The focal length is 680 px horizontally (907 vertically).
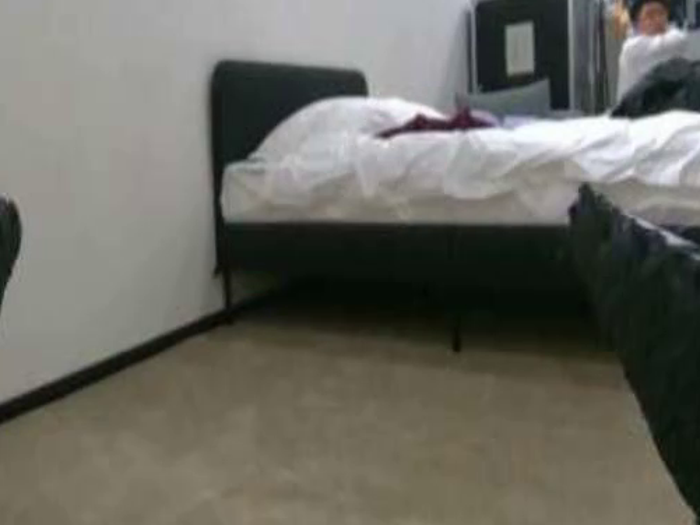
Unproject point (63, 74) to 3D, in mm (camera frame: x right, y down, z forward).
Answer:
(-893, -442, 2014)

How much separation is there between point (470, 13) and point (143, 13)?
4071 millimetres

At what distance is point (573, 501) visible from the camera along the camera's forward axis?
4.759 feet

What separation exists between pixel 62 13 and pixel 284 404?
1135mm

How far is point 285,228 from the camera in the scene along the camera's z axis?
2622mm

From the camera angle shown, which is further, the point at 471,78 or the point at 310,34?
the point at 471,78

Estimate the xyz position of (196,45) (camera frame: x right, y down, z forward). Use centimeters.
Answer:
(-60.5, -64.4, 261.1)

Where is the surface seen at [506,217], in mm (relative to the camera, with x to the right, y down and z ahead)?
(489, -113, 2285)

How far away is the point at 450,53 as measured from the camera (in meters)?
5.460

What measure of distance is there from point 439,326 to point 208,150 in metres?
1.038

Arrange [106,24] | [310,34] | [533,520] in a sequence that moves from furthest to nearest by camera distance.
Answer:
[310,34]
[106,24]
[533,520]

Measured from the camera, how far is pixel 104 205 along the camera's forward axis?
7.164 feet

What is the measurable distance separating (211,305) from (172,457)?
3.682 feet

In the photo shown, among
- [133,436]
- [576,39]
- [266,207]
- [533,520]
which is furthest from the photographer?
[576,39]

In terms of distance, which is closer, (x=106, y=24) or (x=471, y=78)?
(x=106, y=24)

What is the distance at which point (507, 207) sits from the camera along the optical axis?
2.277m

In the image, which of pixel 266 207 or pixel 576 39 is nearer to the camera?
pixel 266 207

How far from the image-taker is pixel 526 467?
1.590m

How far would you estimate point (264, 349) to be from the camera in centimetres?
246.0

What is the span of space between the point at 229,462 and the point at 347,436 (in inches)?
12.10

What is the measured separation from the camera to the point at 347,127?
2.767 metres

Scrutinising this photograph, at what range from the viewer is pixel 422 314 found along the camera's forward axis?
2854 millimetres

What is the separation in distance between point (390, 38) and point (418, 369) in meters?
2.526
